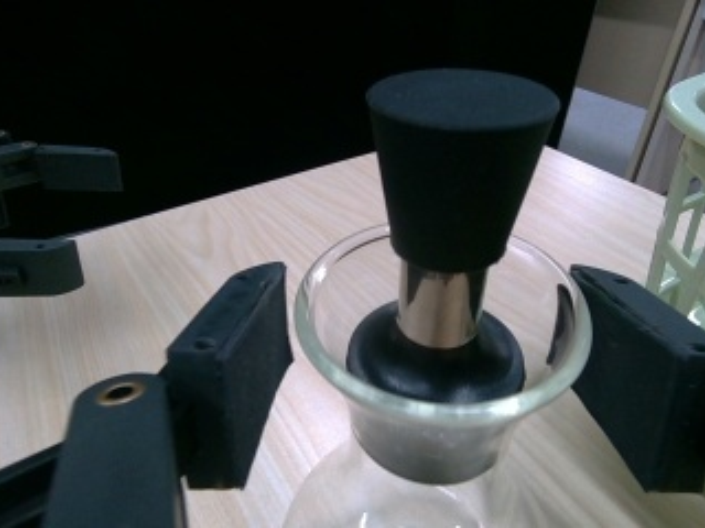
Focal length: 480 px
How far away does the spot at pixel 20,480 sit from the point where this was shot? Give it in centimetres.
6 cm

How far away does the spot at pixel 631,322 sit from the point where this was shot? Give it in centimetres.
7 cm

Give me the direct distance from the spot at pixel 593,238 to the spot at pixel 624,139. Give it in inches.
68 in

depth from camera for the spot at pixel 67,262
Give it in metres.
0.20 m

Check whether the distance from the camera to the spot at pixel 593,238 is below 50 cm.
yes

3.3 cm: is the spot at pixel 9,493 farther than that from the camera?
yes

